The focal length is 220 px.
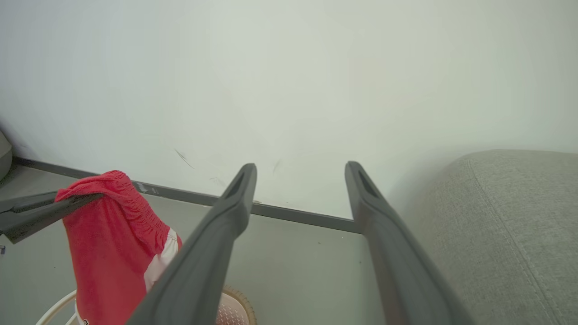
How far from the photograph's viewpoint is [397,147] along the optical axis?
407mm

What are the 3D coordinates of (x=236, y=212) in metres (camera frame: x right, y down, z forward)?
(-0.020, 0.019, 0.082)

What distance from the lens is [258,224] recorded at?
616 mm

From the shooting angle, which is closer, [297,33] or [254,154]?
[297,33]

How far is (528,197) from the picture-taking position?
218mm

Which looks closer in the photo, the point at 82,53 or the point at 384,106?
the point at 384,106

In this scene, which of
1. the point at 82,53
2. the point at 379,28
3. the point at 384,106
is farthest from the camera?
the point at 82,53

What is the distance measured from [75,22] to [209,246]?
2.015 feet

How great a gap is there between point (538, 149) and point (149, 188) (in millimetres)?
928

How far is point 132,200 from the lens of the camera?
0.24 m

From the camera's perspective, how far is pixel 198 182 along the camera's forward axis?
62.6cm

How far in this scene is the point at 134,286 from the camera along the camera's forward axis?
0.859 ft

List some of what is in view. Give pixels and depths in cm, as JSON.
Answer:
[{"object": "seat", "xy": [510, 234], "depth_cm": 20.3}]

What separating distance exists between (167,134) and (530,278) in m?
0.64

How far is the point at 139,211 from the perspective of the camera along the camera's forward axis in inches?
9.73

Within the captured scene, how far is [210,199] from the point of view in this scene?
2.139 ft

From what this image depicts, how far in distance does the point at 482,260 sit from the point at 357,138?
0.838ft

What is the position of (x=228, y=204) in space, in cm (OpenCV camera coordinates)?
(-2.3, 1.6, 8.2)
